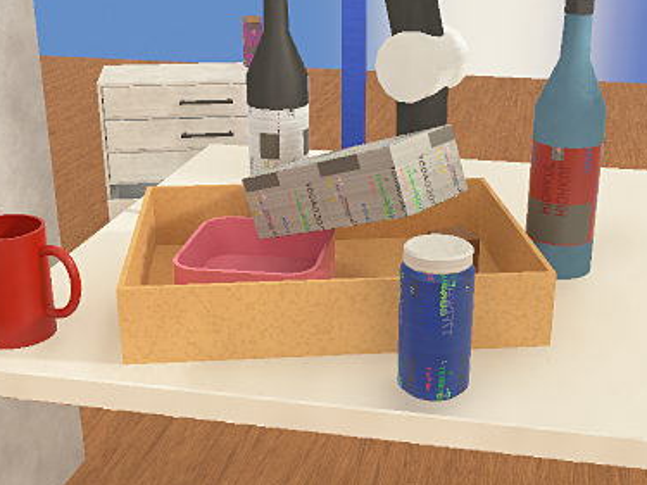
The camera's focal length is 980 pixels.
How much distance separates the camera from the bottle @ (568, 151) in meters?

about 1.026 meters

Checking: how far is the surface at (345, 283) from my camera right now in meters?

about 0.890 meters

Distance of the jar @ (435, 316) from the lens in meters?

about 0.799 meters

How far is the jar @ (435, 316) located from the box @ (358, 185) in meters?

about 0.198 meters

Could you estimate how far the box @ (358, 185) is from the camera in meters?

about 0.950 meters

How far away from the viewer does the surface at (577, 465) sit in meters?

about 1.876 meters

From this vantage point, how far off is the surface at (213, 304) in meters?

about 0.887 meters

